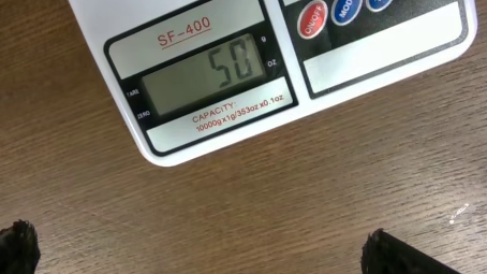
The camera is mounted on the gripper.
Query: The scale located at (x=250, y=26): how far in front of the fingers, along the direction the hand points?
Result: 7.6 cm
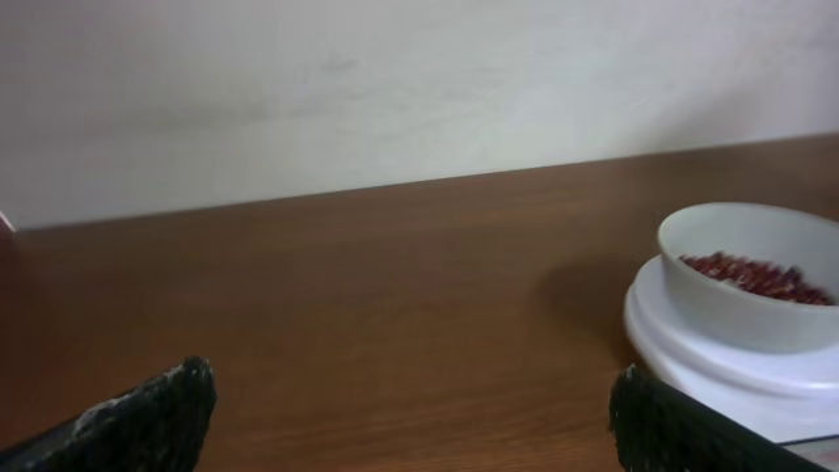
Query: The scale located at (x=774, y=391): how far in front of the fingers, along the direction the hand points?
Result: 10.7 cm
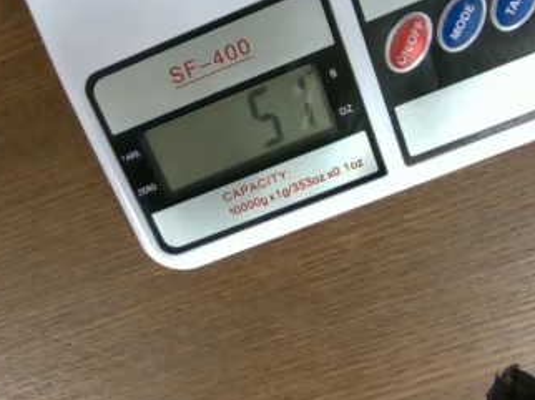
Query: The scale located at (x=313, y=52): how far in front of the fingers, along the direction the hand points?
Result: 7.6 cm
